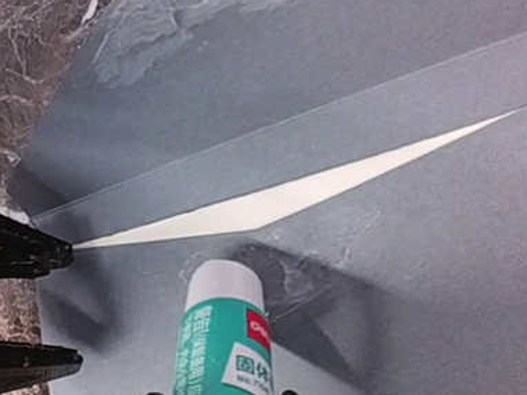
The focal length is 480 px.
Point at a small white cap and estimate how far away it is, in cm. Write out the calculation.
Position in the image: (233, 280)
Endpoints: (189, 284), (261, 285)
Size in the image = sqrt((261 - 189)^2 + (285 - 284)^2) = 72 px
Real size: about 2.0 cm
Depth = focal length * real size / size in the image = 480 * 2.0 / 72 = 13.3 cm
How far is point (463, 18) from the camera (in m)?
0.11
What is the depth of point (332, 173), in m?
0.13
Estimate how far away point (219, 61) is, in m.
0.15
